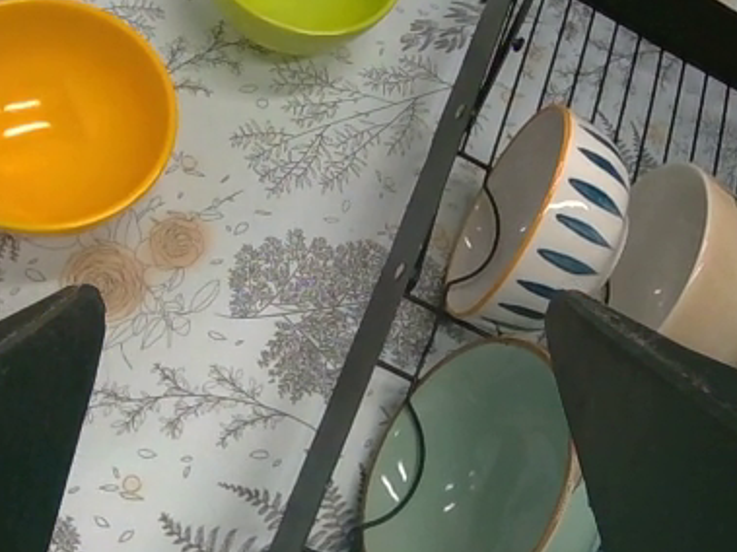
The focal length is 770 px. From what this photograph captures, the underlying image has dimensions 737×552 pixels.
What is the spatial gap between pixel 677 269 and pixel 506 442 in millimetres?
105

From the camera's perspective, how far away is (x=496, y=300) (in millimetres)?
332

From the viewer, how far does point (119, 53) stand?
1.108ft

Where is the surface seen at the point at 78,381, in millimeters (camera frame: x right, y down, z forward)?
(-52, 19, 137)

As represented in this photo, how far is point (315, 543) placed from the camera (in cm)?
36.1

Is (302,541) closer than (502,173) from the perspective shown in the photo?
Yes

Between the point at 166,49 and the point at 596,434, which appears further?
the point at 166,49

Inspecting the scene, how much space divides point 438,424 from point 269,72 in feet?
0.686

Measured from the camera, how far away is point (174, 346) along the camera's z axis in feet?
1.184

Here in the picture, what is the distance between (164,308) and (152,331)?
12mm

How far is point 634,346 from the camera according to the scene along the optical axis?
112mm

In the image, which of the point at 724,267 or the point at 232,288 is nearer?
the point at 724,267

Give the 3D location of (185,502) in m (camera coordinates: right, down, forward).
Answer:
(-0.082, 0.101, 0.345)

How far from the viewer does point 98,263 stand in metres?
0.359

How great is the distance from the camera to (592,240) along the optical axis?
0.320 meters

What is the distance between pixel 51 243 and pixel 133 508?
0.127 meters

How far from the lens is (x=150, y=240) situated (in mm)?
370

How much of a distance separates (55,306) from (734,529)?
103 mm

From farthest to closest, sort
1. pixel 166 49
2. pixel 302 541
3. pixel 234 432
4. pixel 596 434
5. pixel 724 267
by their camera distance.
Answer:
pixel 166 49
pixel 234 432
pixel 724 267
pixel 302 541
pixel 596 434

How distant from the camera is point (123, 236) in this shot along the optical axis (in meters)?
0.366

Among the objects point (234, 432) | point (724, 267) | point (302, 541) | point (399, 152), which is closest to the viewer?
point (302, 541)

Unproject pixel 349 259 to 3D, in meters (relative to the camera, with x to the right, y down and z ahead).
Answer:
(-0.011, -0.009, 0.403)

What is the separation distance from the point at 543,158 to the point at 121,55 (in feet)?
0.676
